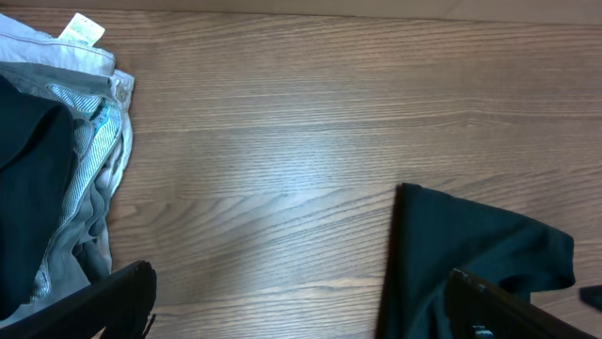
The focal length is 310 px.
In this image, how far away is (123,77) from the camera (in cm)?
37.2

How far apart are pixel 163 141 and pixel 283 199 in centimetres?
17.0

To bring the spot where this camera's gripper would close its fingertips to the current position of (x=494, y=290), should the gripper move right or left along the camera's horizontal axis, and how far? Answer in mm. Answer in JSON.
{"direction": "right", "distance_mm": 48}

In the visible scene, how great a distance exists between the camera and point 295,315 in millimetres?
393

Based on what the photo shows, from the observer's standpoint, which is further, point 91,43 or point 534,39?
point 534,39

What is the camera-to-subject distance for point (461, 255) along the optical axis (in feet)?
1.41

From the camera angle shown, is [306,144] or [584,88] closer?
[306,144]

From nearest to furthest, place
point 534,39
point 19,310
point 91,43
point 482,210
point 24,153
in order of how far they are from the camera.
point 24,153 < point 19,310 < point 91,43 < point 482,210 < point 534,39

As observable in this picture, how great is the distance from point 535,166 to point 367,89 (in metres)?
0.31

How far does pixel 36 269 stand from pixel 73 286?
3.8 centimetres

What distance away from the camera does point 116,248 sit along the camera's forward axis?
360 mm

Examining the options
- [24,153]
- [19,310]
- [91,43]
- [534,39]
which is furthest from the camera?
[534,39]

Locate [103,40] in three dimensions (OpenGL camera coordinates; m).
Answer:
(-0.253, 0.164, -0.386)

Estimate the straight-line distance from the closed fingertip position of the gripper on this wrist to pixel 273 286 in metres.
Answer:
0.32

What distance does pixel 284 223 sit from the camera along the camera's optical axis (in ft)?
1.32

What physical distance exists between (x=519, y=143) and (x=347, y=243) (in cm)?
33.5

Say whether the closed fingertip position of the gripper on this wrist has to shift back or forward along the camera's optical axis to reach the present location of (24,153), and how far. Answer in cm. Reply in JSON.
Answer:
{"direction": "forward", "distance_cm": 15.6}

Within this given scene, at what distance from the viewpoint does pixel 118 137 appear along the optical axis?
0.32 m

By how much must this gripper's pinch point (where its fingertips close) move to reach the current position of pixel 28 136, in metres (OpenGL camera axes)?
(-0.218, 0.061, -0.146)

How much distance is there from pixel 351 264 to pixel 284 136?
19.6 centimetres

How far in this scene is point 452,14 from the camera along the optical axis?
0.48m

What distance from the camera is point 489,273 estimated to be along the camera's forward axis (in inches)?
17.24

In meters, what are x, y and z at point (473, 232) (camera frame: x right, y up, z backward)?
(0.248, -0.090, -0.441)

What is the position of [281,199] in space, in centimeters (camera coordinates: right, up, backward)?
(-2.7, -3.9, -40.7)

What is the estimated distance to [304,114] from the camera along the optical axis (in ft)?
1.40

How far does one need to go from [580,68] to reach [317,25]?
0.48 metres

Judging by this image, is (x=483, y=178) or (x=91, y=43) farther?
(x=483, y=178)
